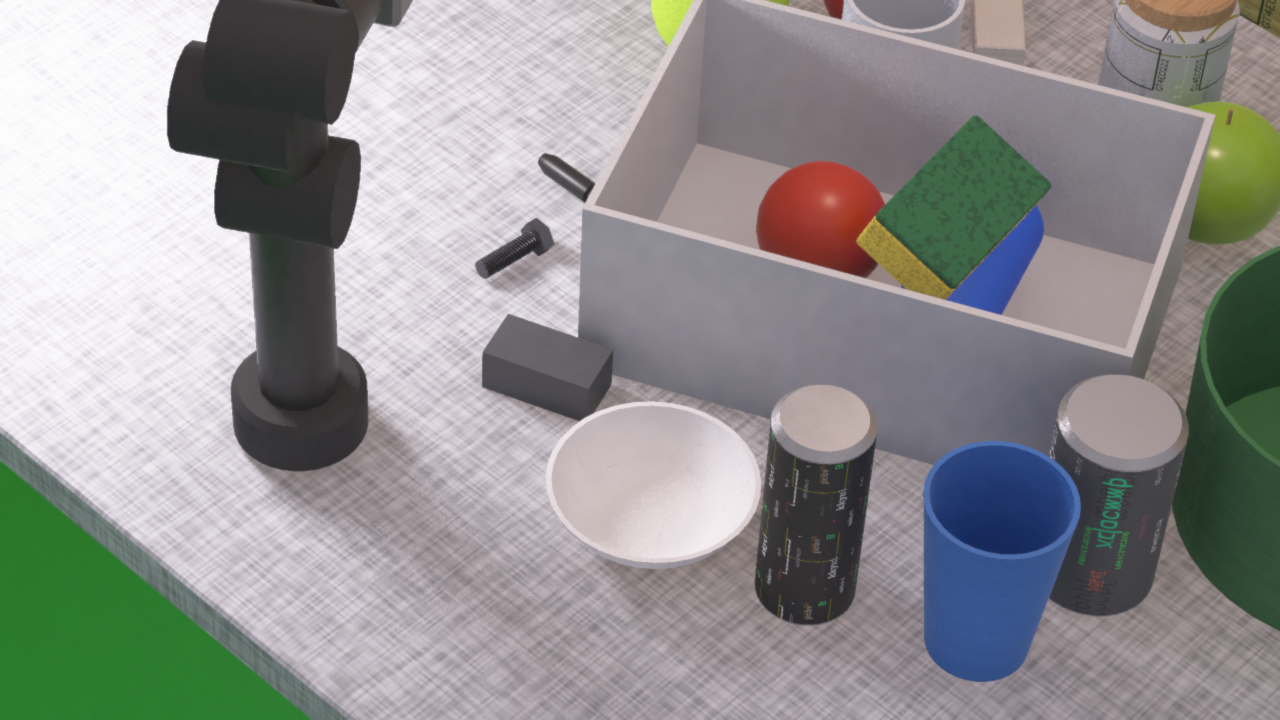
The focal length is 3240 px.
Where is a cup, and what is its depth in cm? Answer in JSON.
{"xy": [982, 587], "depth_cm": 159.7}
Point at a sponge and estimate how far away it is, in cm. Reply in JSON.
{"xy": [953, 211], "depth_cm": 173.9}
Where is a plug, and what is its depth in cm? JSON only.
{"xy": [566, 176], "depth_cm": 189.7}
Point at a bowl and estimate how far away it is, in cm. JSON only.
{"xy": [653, 484], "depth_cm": 174.3}
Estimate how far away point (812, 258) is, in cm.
180.5
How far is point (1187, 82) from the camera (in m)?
1.886
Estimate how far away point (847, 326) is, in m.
1.715
